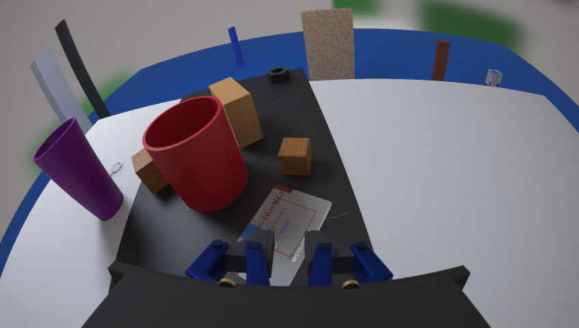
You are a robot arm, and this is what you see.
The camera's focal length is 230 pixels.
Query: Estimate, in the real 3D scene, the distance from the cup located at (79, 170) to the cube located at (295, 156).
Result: About 21.4cm
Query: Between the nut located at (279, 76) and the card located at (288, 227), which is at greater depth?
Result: The nut
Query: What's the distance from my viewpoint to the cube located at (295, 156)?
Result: About 19.2cm
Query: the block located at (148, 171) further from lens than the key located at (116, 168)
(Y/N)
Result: N
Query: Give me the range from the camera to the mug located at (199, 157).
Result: About 15.5cm
